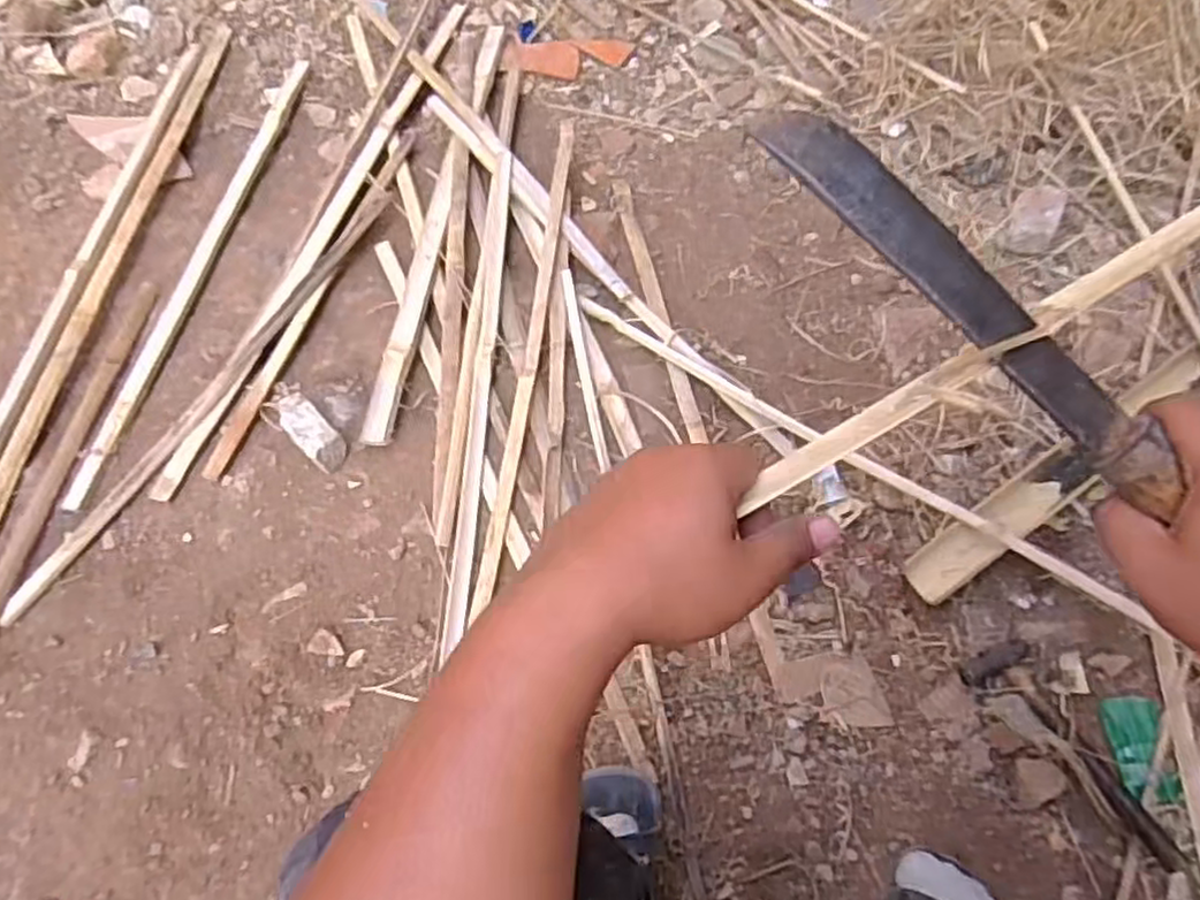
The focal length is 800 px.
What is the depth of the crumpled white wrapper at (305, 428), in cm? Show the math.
Edge pixels: (272, 396), (344, 462)
Physical span: about 10.8 cm
Span in the image = sqrt((344 - 272)^2 + (462 - 396)^2) = 98 px
Depth = focal length * physical span / span in the image = 800 * 10.8 / 98 = 88.2 cm
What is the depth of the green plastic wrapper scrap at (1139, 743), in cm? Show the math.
Edge pixels: (1130, 695), (1160, 803)
Physical span: about 10.9 cm
Span in the image = sqrt((1160 - 1130)^2 + (803 - 695)^2) = 112 px
Depth = focal length * physical span / span in the image = 800 * 10.9 / 112 = 77.9 cm
